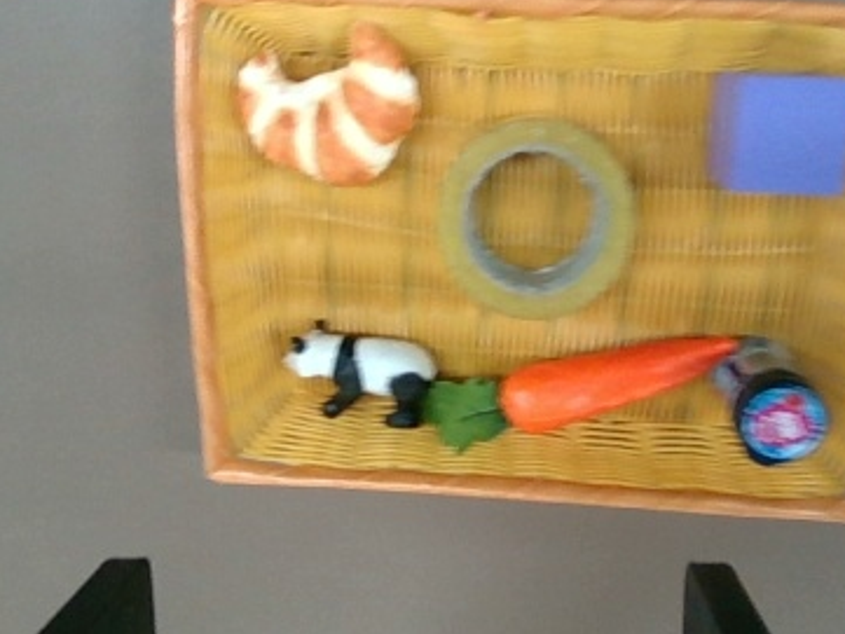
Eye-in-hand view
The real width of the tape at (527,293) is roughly 10.8 cm.
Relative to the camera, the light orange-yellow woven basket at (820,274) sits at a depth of 54.1 cm.
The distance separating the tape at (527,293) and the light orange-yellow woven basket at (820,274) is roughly 17.8 cm.
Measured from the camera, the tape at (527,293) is 51.7 cm away.
